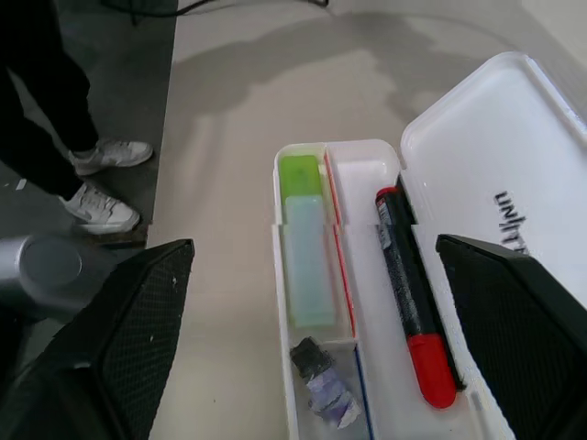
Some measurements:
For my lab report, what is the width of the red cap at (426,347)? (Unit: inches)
approx. 0.6 inches

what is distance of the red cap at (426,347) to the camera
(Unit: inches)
approx. 7.2 inches

